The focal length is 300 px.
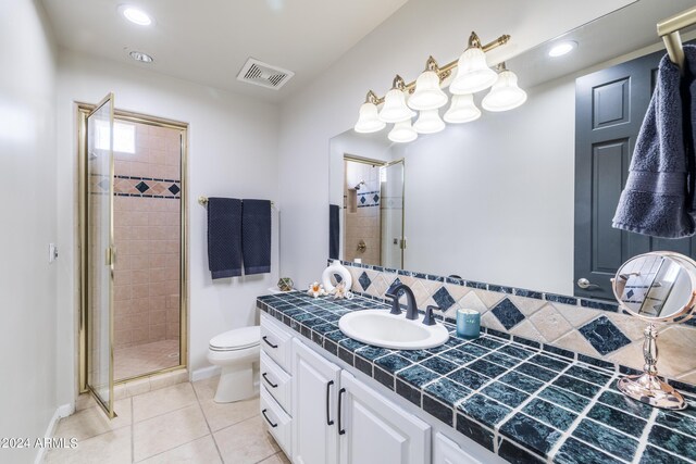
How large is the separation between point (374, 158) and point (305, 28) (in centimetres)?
87

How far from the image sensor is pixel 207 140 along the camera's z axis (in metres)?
2.50

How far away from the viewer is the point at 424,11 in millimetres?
1480

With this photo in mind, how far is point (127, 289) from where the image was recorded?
3006 mm

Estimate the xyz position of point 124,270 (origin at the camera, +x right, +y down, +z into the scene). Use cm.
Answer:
(-224, 38, 298)

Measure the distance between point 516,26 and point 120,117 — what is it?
259 centimetres

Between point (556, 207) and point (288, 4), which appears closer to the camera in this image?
point (556, 207)

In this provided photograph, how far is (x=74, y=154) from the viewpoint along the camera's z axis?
2012 millimetres

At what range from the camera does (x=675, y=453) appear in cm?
58

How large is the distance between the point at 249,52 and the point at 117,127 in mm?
1459

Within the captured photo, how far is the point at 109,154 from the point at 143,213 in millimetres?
1461

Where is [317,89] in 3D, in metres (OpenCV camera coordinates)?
(-0.24, -1.12, 2.33)

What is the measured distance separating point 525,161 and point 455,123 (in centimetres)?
38

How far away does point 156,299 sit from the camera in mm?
3146

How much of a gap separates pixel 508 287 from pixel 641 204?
521 millimetres

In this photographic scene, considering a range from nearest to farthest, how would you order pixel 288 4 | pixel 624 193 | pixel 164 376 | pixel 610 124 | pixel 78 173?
1. pixel 624 193
2. pixel 610 124
3. pixel 288 4
4. pixel 78 173
5. pixel 164 376

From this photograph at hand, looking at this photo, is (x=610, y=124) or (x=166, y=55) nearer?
(x=610, y=124)

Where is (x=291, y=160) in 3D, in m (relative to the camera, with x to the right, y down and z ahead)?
(-0.50, -0.64, 2.66)

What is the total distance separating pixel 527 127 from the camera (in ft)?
3.78

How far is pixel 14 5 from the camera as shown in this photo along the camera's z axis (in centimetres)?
120

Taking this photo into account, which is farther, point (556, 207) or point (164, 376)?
point (164, 376)

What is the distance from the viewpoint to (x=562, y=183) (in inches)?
41.4

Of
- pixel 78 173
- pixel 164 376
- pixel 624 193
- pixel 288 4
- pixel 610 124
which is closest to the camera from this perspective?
pixel 624 193
